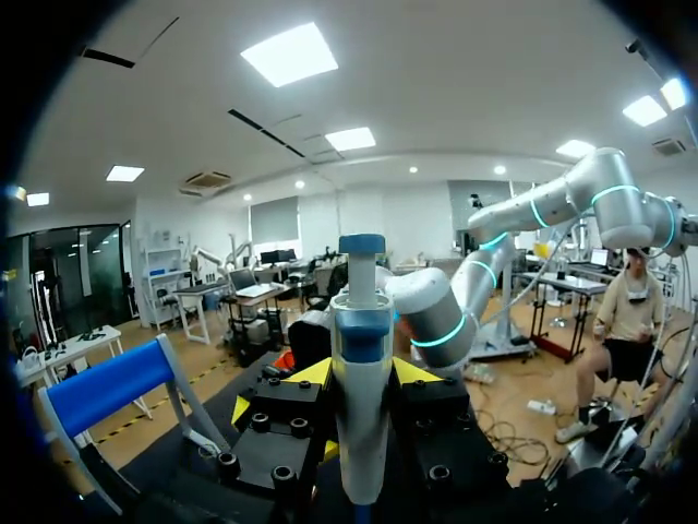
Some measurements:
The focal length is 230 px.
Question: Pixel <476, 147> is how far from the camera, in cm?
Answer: Depth: 300.5 centimeters.

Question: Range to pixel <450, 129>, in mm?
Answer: I'd say 2488 millimeters.

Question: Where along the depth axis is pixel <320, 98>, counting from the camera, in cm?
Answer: The camera is 178.0 centimeters from pixel <320, 98>.

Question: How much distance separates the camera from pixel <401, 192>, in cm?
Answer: It's 506.6 centimeters away.

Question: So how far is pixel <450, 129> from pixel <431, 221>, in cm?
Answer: approx 271.6 centimeters

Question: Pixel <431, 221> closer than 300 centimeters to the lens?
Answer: No

